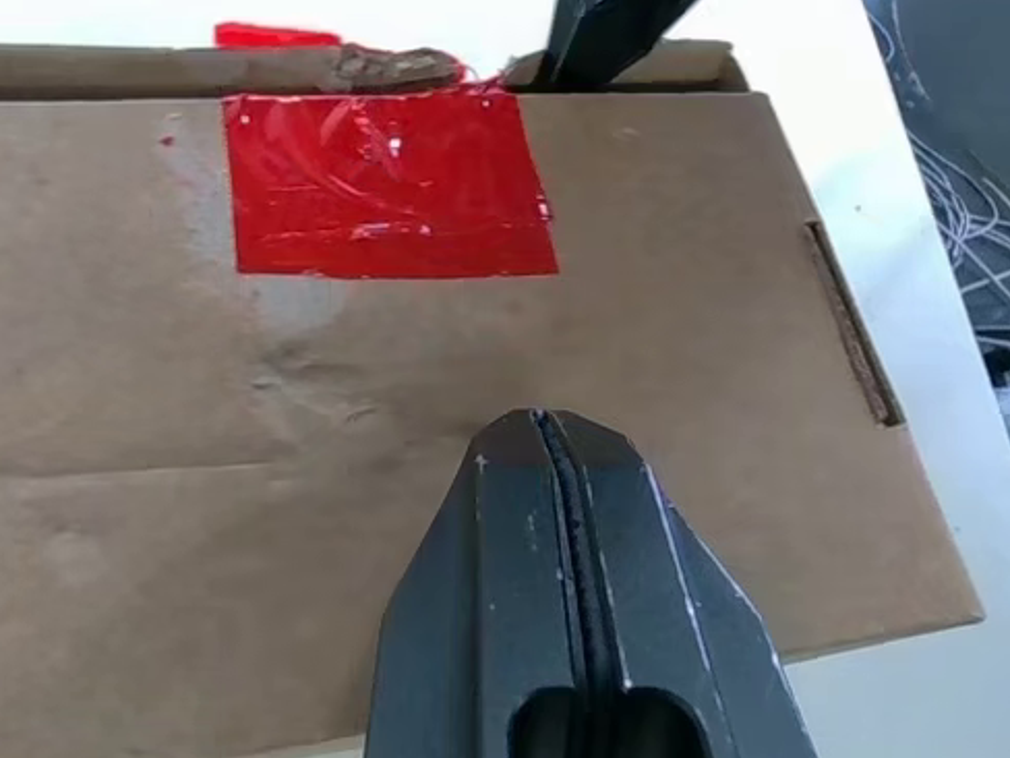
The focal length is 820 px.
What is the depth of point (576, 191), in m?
0.117
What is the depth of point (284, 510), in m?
0.092
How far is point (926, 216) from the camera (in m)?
0.208
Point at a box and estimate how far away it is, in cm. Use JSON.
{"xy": [139, 475], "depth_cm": 9.1}
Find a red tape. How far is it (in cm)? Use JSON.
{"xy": [354, 185], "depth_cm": 10.4}
